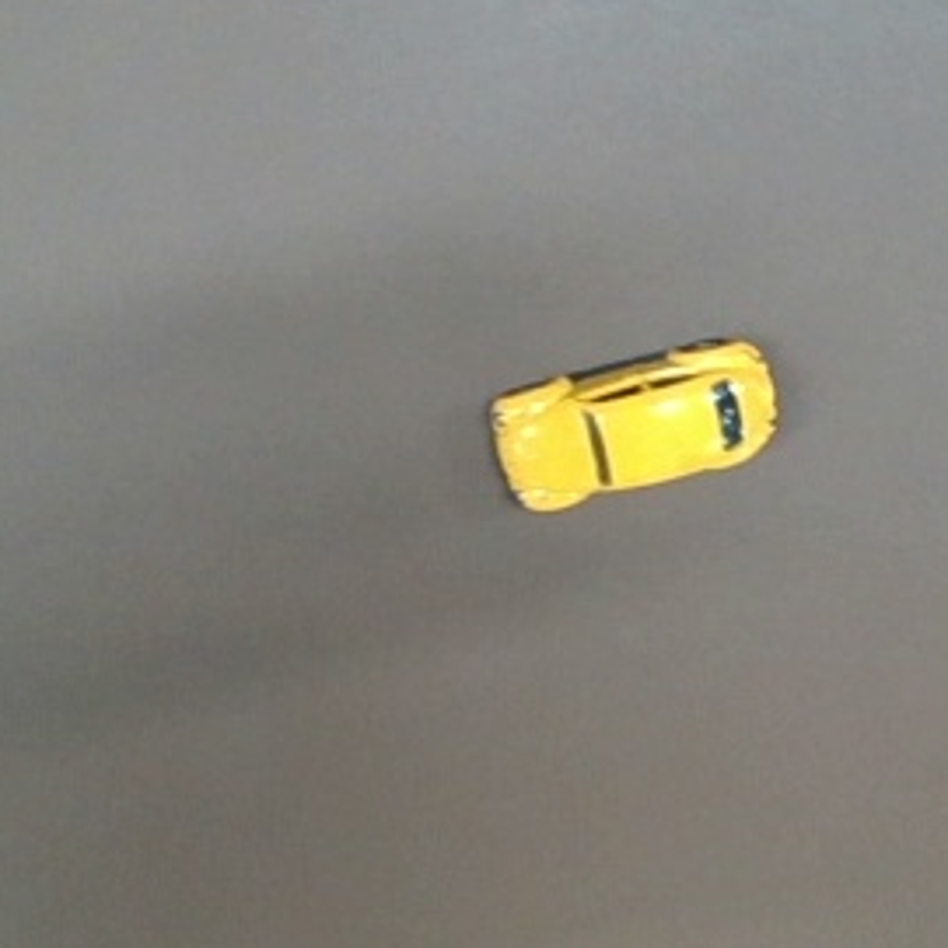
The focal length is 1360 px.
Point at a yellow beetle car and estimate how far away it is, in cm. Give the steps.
Pixel: (680, 411)
Endpoints: (498, 457), (773, 389)
Apparent span = sqrt((773 - 498)^2 + (457 - 389)^2) = 283 px
True span ≈ 10.7 cm
Depth = focal length * true span / apparent span = 1360 * 10.7 / 283 = 51.4 cm
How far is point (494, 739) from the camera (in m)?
0.57
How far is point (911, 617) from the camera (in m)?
0.56
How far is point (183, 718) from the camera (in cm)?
56.0
